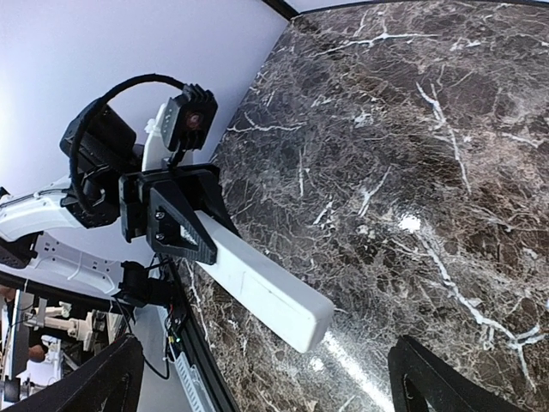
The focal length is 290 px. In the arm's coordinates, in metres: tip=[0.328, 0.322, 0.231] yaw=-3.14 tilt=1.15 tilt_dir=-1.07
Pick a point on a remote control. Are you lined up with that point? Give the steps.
Remote control: at (257, 287)
Going straight down, the gripper lands at: (439, 336)
Offset right in the picture ~ -0.061 m
Offset up in the picture ~ 0.042 m
Picture right, in the arm's axes = (cos(yaw), sin(yaw)) = (cos(-3.14), sin(-3.14)) = (-1.000, -0.002)
Picture up, in the arm's axes = (-sin(yaw), cos(yaw)) = (0.002, -1.000)
Move = offset right * picture right + offset up * picture up = -0.061 * (-1.000, -0.002) + 0.042 * (0.002, -1.000) = (0.061, -0.042) m
Goal = tip + move = (0.328, 0.322) + (0.061, -0.042) = (0.389, 0.280) m
Length of the move = sqrt(0.061**2 + (-0.042)**2) = 0.074 m
Lined up (within 0.02 m)? 0.074 >= 0.02, so no
